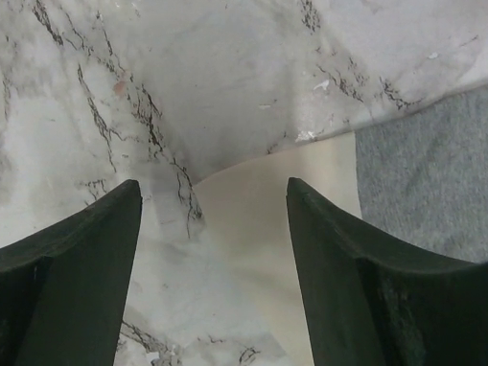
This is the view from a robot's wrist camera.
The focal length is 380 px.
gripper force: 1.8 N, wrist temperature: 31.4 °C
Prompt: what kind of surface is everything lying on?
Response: it's a pale marble-look surface with dark veins running through it.

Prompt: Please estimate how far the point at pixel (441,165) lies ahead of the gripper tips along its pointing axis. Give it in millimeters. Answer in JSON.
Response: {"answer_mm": 16}

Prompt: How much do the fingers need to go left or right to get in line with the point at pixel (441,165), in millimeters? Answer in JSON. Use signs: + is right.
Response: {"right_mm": 101}

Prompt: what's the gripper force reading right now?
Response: 1.8 N

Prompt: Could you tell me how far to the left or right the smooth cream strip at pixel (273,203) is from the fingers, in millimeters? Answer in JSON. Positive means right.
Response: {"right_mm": 27}

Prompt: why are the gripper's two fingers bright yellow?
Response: they're black, not yellow

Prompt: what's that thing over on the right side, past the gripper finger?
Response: it looks like a piece of fuzzy grey fabric with a smooth cream band along one end.

